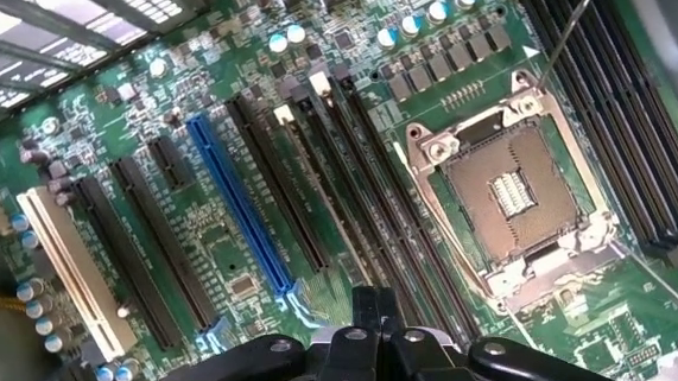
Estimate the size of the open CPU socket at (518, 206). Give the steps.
Real size ≈ 9.0 cm
Edge pixels: (474, 117), (559, 287)
Apparent size = √((559 − 474)² + (287 − 117)²) = 190 px
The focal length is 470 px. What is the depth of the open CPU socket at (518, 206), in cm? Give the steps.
Depth = focal length × real size / apparent size = 470 × 9.0 / 190 = 22.3 cm
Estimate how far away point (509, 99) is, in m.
0.22
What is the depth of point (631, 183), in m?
0.22
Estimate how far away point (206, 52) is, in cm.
22.0
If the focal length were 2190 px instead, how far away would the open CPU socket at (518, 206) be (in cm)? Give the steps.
Depth = focal length × real size / apparent size = 2190 × 9.0 / 190 = 103.7 cm
